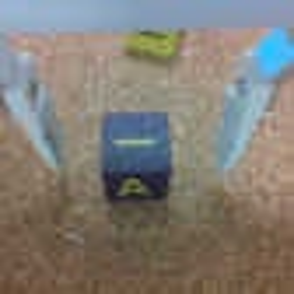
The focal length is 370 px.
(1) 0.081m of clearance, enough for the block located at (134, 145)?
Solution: Yes
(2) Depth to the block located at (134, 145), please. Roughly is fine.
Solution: 18cm
